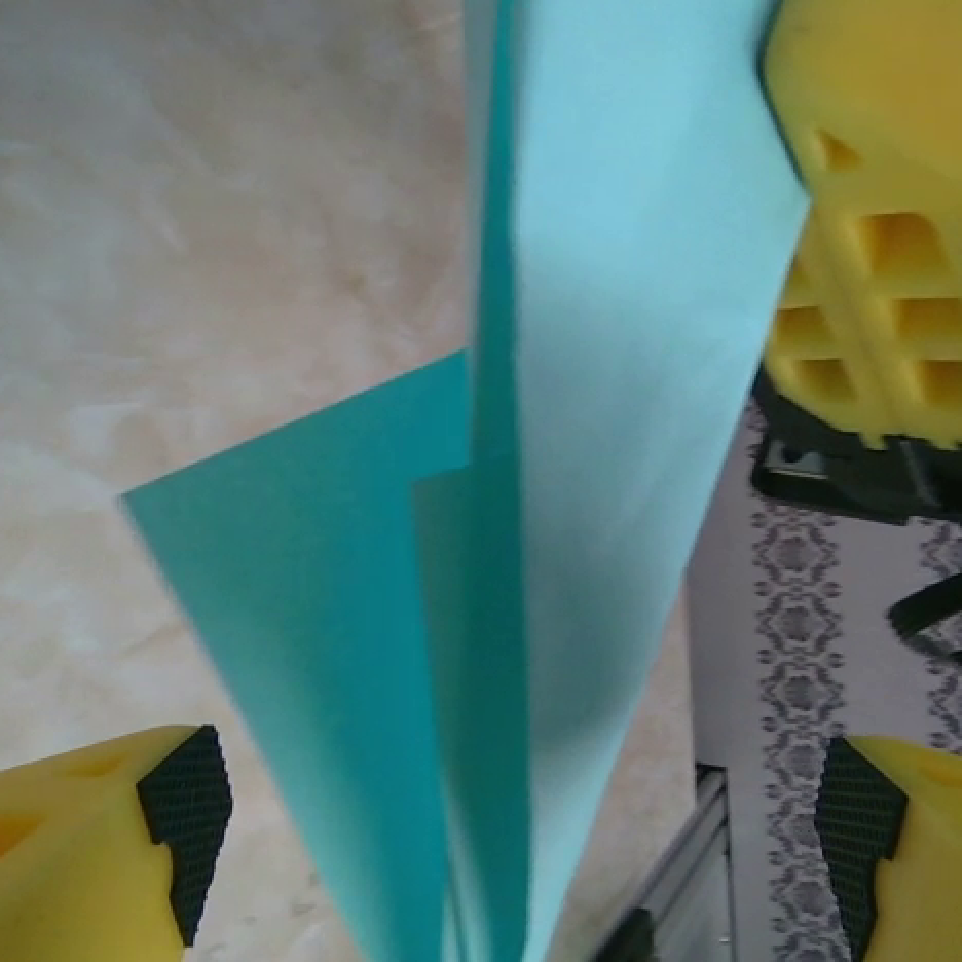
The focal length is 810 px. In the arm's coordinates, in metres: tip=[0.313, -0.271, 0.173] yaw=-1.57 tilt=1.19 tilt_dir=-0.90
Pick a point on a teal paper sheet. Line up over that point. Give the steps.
Teal paper sheet: pixel (428, 576)
Where the gripper would land: (523, 770)
Gap right in the picture ≈ -0.011 m
Gap up in the picture ≈ 0.022 m
Picture right, in the arm's axes = (cos(yaw), sin(yaw)) = (cos(-1.57), sin(-1.57)) = (0.001, -1.000)
Picture up, in the arm's axes = (-sin(yaw), cos(yaw)) = (1.000, 0.001)
Move = gap right × picture right + gap up × picture up = -0.011 × (0.001, -1.000) + 0.022 × (1.000, 0.001) = (0.022, 0.011) m
New position = tip + move = (0.313, -0.271) + (0.022, 0.011) = (0.335, -0.260) m
Length of the move = √(0.022² + 0.011²) = 0.025 m
Lined up to begin with (within 0.02 m)? 0.025 ≥ 0.02, so no
